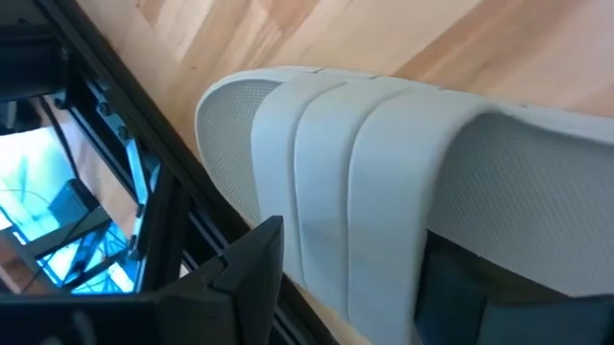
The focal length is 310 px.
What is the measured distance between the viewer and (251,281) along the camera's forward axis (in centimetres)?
6.8

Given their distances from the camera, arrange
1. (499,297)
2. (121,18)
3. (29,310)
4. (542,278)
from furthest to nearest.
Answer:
(121,18) → (542,278) → (499,297) → (29,310)

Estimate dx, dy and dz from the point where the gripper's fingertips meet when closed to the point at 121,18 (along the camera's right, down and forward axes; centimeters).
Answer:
(-13.8, -12.6, 9.9)

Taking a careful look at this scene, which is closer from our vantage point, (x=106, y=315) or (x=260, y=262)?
(x=106, y=315)

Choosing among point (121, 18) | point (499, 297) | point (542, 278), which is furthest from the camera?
point (121, 18)

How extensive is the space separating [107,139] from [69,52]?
2.87 inches

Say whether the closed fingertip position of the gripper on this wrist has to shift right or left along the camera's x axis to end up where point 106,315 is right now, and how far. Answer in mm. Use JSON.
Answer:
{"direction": "left", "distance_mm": 33}

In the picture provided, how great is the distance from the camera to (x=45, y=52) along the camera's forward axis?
0.668 feet

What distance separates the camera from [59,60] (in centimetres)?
21.1

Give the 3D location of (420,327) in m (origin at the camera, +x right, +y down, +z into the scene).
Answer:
(0.030, 0.041, 0.083)

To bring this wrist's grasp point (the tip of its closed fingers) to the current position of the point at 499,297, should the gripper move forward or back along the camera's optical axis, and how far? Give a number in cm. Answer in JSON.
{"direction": "back", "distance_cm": 5.3}

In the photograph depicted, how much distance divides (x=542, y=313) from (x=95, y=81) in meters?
0.275

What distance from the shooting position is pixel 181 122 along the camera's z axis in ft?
0.738

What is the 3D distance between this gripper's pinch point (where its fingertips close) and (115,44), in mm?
220

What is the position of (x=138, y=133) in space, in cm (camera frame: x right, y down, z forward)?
(-12.2, -3.0, 22.0)

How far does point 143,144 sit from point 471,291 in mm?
227

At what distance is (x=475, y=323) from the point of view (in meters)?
0.061

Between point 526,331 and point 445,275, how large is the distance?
23 millimetres

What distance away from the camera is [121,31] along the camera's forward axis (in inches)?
8.41

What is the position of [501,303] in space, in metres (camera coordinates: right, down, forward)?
(0.034, 0.022, 0.054)

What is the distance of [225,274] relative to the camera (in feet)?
0.212

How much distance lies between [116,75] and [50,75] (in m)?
0.041

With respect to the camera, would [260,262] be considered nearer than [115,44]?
Yes

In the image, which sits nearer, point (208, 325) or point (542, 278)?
point (208, 325)

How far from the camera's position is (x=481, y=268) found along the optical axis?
68 millimetres

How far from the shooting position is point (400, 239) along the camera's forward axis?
0.082 meters
